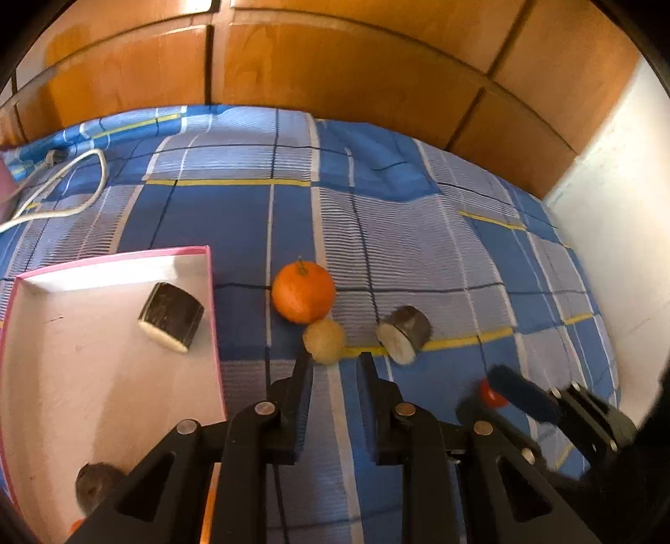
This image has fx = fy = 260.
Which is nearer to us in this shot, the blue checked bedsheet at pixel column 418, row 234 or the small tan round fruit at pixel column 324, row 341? The small tan round fruit.
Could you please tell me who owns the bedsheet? I can't tell from the photo who owns the bedsheet.
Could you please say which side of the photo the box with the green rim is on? The left, but its rim is pink, not green.
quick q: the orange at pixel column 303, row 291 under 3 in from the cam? No.
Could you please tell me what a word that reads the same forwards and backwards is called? It is called a palindrome.
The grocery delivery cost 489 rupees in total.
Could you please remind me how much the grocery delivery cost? 489 rupees
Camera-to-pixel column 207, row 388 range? Roughly 4.9 in.
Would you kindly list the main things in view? Orange fruit, pale round item, dark cut pieces, small red item, open box, checked sheet, white cable, black gripper
